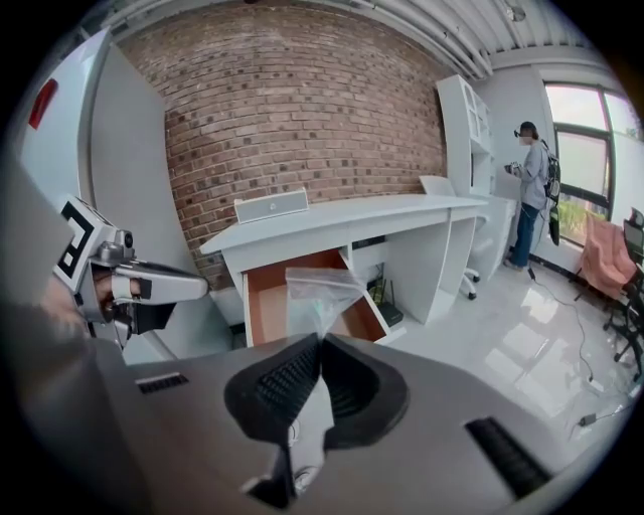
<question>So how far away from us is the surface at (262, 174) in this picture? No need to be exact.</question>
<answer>73 centimeters</answer>
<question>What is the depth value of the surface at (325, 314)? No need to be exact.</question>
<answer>11 centimeters</answer>
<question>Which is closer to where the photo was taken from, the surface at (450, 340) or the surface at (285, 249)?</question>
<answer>the surface at (285, 249)</answer>
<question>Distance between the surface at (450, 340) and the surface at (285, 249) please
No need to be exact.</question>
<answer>107 centimeters</answer>
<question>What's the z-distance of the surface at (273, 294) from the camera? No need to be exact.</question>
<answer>47 centimeters</answer>
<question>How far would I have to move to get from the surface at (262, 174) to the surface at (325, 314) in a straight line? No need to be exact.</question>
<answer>86 centimeters</answer>
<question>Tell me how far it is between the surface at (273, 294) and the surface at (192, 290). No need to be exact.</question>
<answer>35 centimeters</answer>
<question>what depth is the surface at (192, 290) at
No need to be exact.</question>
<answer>13 centimeters</answer>
